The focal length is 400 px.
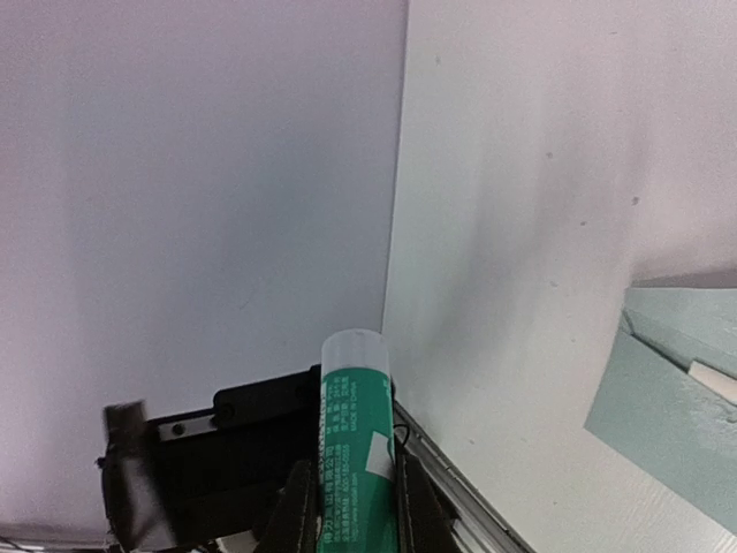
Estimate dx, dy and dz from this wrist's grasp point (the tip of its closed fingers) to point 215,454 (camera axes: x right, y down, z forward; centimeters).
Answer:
(-6.6, 3.0, 7.0)

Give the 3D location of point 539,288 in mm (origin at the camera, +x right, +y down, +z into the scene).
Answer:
(167, 11, 345)

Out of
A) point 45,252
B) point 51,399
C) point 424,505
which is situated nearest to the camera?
point 424,505

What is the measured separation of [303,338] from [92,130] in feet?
1.434

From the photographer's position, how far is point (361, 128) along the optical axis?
1.825ft

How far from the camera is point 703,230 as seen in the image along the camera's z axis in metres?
0.194

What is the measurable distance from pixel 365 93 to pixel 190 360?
475 millimetres

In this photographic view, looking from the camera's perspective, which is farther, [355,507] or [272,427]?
[272,427]

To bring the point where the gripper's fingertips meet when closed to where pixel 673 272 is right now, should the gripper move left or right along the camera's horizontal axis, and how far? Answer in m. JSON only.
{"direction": "right", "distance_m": 0.220}

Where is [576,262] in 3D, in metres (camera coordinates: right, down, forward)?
(0.183, -0.013, 0.303)

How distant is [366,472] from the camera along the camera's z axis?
8.3 centimetres

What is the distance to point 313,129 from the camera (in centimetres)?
53.0

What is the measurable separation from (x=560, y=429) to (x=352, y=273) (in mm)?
388

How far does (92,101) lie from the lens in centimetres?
39.8

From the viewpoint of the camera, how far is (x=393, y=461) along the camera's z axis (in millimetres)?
89

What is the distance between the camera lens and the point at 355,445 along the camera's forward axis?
0.087 metres

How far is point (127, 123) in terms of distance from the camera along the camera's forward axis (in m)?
0.428

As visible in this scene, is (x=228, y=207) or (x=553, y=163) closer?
(x=553, y=163)

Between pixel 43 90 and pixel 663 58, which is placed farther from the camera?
pixel 43 90

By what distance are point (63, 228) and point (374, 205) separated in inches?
17.97

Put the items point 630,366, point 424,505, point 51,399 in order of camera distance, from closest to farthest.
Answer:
1. point 424,505
2. point 630,366
3. point 51,399

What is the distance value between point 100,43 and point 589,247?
0.604 metres

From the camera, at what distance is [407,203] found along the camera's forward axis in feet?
1.875

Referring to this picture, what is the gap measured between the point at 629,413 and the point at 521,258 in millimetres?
179

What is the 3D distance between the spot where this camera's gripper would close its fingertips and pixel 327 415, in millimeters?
19

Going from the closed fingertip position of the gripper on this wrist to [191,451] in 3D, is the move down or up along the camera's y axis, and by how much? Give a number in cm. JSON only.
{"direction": "down", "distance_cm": 2.9}

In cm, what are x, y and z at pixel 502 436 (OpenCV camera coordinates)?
(15.5, 17.3, 38.9)
